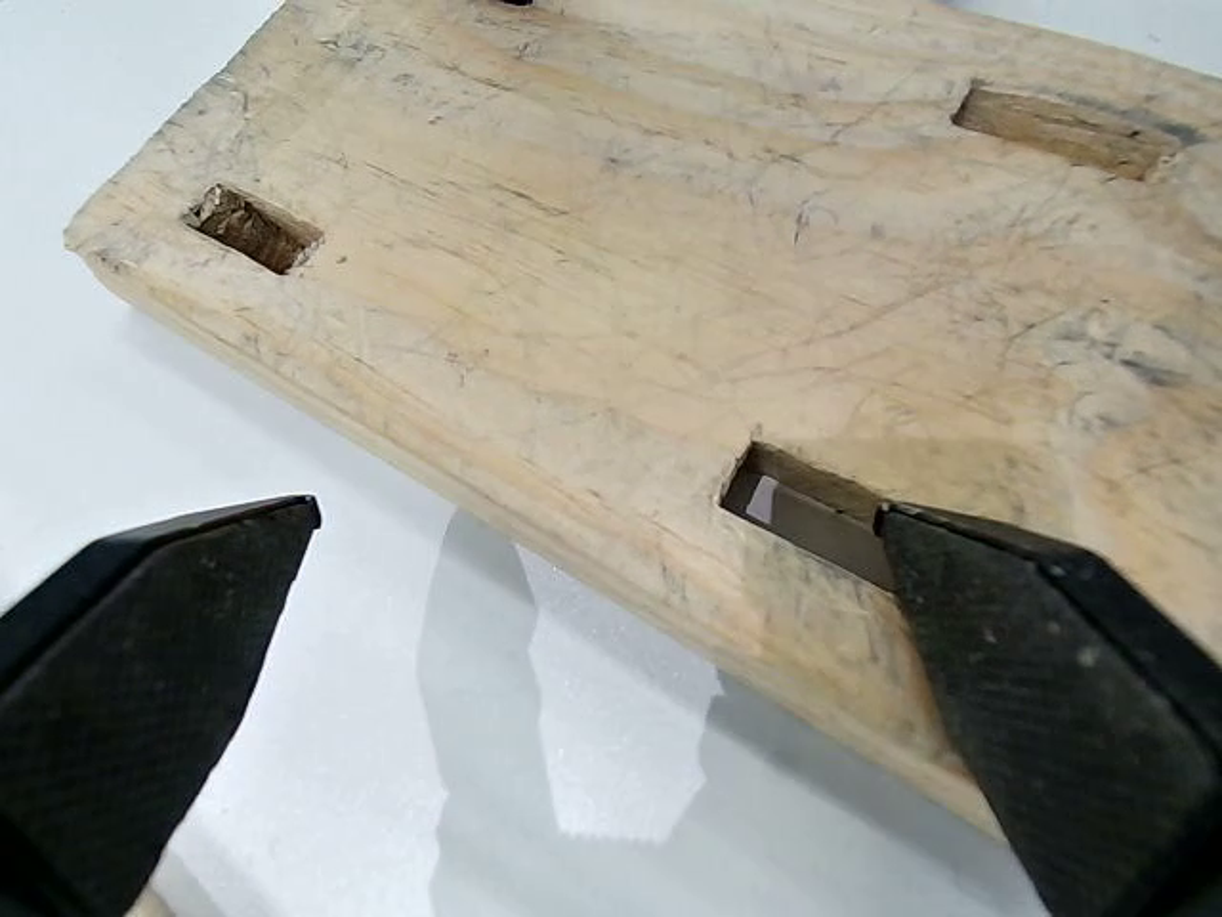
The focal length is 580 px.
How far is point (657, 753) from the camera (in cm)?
10.8
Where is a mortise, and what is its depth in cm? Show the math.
Location: (1083, 134)
Endpoints: (967, 97), (1162, 159)
Size in pixels = √((1162 - 967)² + (159 - 97)²) = 205 px
Actual size ≈ 3.9 cm
Depth = focal length · actual size / size in pixels = 580 · 3.9 / 205 = 11.0 cm
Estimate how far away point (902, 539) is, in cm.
8.8
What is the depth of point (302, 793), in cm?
11.2
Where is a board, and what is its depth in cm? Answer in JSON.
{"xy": [569, 249], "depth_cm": 11.5}
